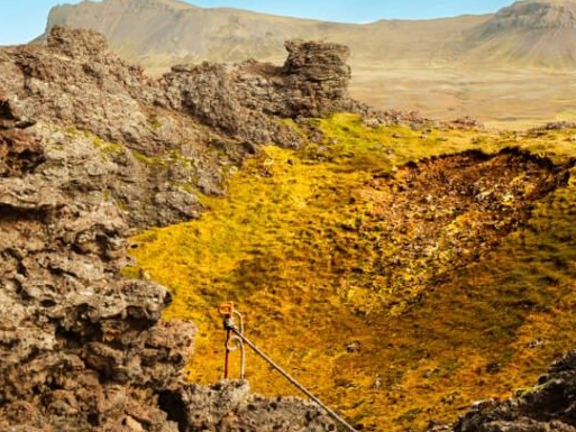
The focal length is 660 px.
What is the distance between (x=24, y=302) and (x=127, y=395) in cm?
243

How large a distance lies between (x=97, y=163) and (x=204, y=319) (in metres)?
13.5

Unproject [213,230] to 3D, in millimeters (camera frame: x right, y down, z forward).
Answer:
(-3652, 718, 34523)

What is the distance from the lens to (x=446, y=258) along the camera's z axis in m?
31.3

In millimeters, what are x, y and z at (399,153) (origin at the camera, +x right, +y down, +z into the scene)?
(7071, -3984, 41444)

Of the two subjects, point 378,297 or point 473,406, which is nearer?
point 473,406

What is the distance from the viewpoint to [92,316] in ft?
40.9

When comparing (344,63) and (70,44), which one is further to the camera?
(344,63)

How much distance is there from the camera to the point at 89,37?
37.6 meters

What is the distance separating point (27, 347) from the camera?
1162 centimetres

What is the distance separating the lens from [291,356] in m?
26.4

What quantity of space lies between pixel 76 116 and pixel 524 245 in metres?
22.9

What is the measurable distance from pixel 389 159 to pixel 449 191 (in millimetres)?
4980

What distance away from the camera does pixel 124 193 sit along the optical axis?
3465 cm

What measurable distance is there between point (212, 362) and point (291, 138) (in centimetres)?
1964

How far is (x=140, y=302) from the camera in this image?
42.5 feet

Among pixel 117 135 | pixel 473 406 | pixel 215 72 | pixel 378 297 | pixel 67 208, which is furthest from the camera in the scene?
pixel 215 72

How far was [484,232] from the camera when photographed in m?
32.2

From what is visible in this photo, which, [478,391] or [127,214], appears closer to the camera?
[478,391]

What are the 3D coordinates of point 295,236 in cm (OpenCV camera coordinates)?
(48, 103, 3453)

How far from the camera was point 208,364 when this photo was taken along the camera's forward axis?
82.3 ft

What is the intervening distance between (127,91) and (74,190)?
24697 millimetres

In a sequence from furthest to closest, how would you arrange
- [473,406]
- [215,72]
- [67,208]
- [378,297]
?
1. [215,72]
2. [378,297]
3. [473,406]
4. [67,208]
